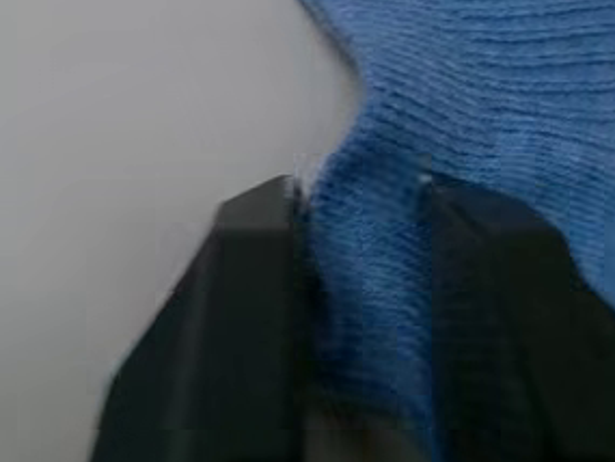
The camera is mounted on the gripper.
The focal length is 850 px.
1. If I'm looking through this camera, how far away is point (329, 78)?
4.2 in
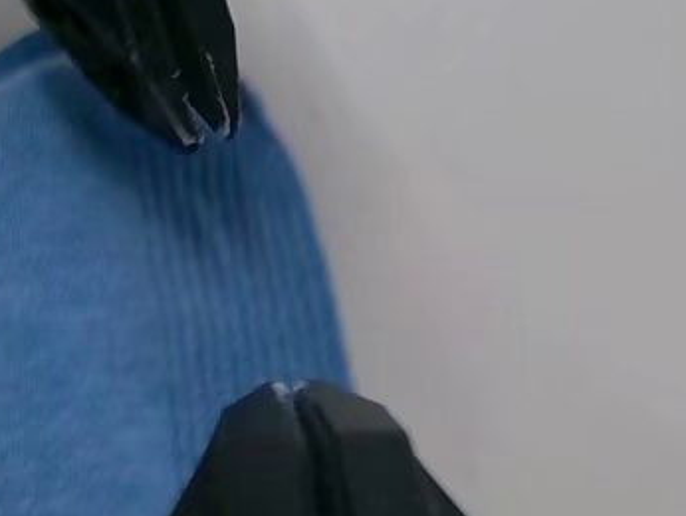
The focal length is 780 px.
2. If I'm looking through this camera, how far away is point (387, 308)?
6.1 in
